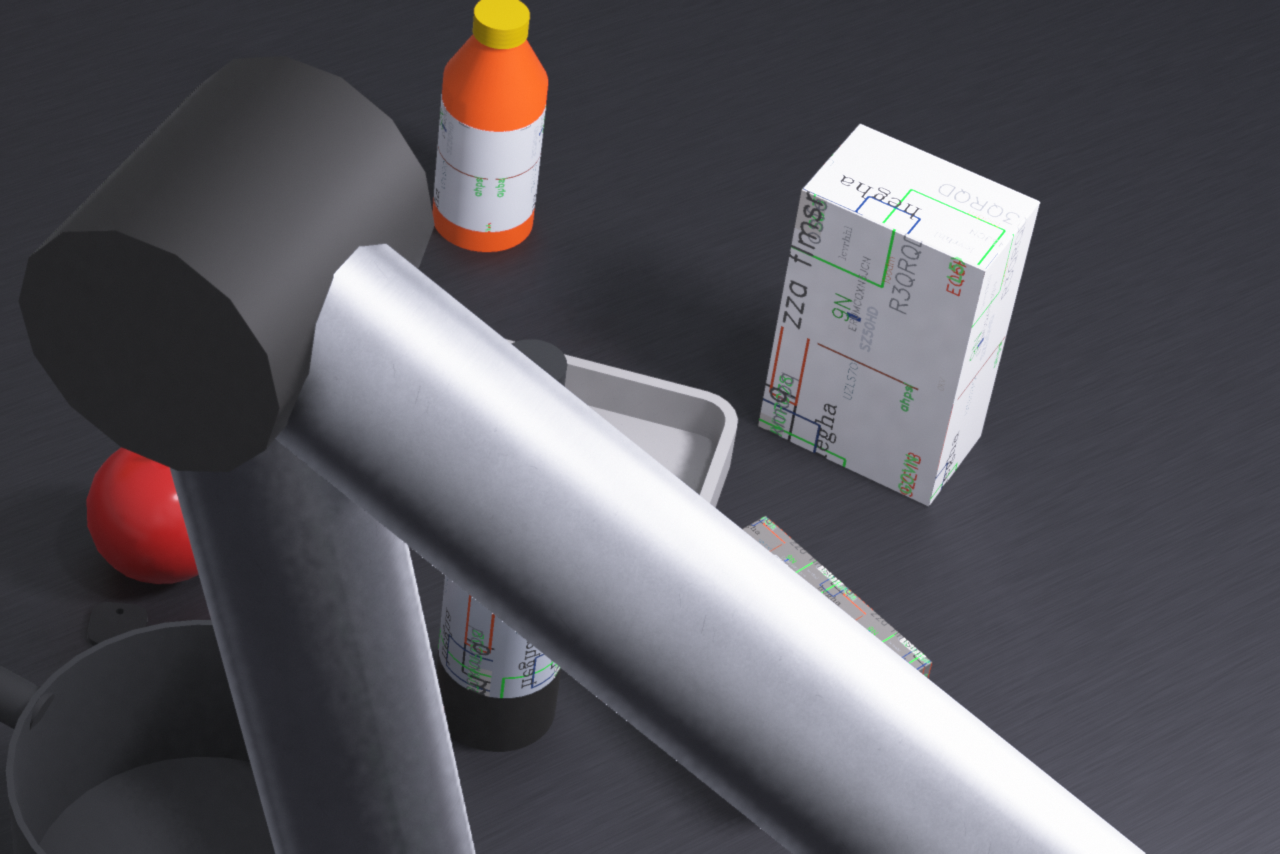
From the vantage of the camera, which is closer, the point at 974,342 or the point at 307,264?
the point at 307,264

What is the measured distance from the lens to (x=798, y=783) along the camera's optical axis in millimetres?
904

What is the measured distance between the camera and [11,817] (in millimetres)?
1371

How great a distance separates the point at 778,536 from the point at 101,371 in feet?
2.25

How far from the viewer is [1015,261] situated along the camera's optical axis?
63.84 inches

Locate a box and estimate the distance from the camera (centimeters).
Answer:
[895,312], 161.7 centimeters

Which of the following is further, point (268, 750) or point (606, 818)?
point (606, 818)

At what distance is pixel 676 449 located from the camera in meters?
1.69

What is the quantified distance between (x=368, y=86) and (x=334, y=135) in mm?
982

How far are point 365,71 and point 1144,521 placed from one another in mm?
547

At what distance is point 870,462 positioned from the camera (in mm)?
1689

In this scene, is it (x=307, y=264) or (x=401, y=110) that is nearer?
(x=307, y=264)

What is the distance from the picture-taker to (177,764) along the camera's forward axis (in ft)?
4.93

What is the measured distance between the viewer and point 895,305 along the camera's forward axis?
161.4cm

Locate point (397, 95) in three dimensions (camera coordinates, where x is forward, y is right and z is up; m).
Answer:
(1.888, -0.144, 0.197)

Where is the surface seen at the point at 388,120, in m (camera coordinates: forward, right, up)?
(0.932, -0.074, 0.090)

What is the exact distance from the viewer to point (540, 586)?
90.5 cm

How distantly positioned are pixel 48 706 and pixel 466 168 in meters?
0.46
